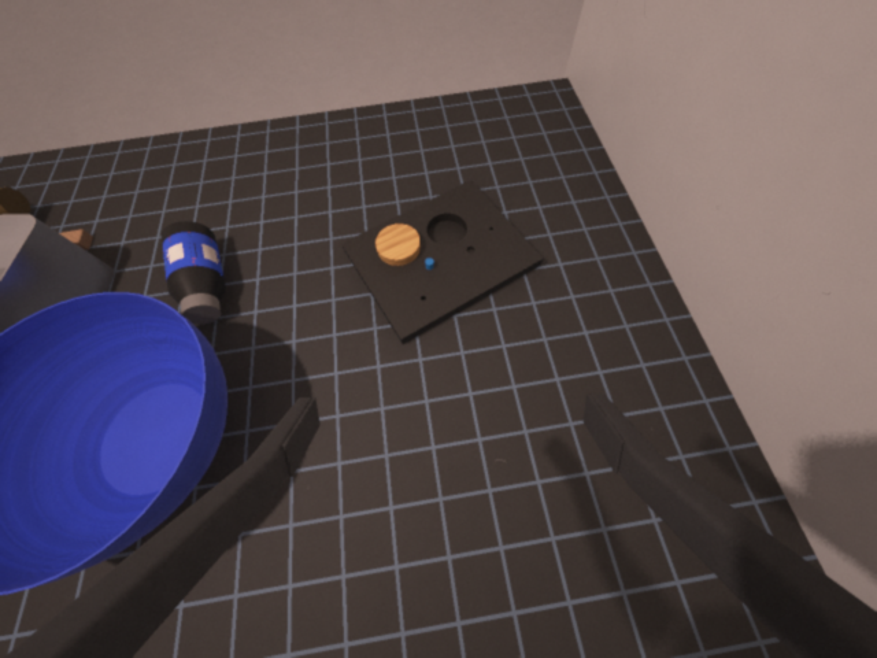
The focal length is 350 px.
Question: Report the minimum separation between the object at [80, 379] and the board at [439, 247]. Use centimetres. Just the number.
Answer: 14

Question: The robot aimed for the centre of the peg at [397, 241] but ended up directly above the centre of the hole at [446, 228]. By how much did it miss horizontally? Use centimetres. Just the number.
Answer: 5

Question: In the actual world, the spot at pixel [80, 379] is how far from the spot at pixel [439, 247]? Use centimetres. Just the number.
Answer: 32

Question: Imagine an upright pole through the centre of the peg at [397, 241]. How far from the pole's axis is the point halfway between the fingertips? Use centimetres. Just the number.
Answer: 21

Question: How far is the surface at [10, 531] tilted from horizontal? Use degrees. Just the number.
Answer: 62

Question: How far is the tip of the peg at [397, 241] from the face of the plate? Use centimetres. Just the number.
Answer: 1

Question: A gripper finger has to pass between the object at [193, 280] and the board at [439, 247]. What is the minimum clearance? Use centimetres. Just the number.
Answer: 12

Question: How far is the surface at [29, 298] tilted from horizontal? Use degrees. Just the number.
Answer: 90

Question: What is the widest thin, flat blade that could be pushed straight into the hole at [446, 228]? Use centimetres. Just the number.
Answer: 4

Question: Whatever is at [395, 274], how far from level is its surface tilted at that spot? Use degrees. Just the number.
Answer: 0

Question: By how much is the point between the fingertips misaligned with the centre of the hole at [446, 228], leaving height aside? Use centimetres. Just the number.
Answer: 22

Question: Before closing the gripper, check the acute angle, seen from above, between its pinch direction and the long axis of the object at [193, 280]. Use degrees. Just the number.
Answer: 67

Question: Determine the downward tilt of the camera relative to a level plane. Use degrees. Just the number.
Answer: 65

